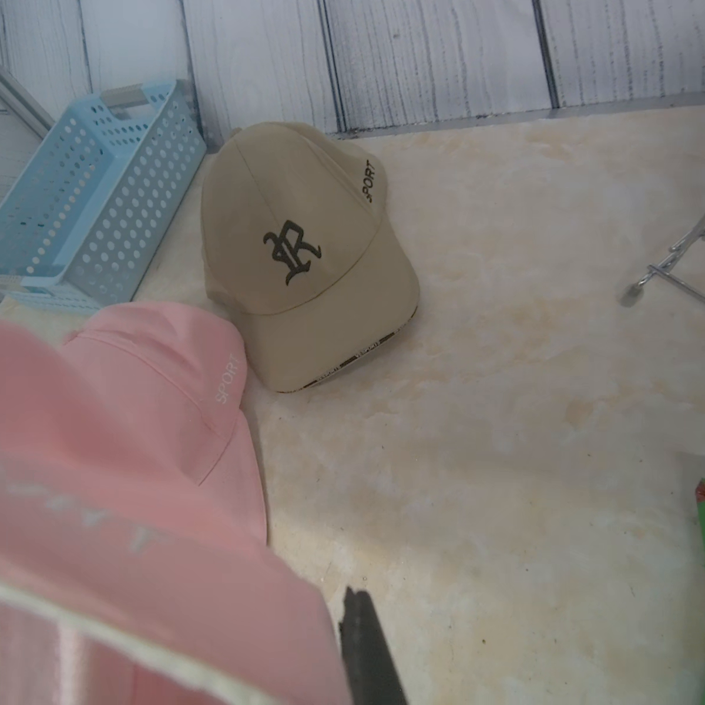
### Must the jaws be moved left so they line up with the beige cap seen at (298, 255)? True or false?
true

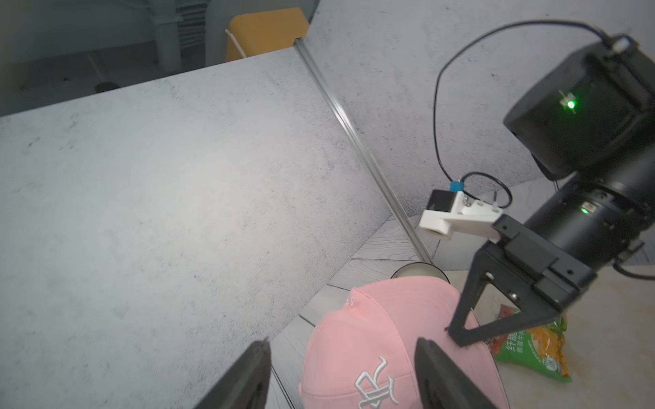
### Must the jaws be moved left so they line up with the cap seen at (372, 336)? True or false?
false

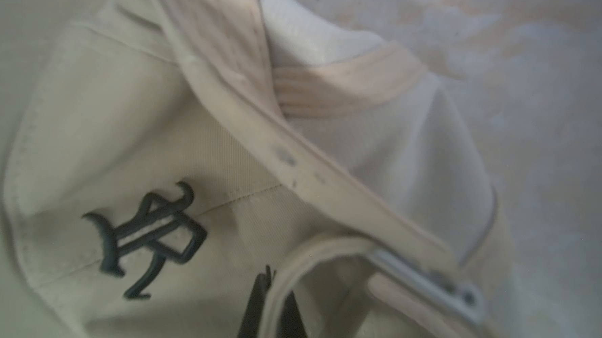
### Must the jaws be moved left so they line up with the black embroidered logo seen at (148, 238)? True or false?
true

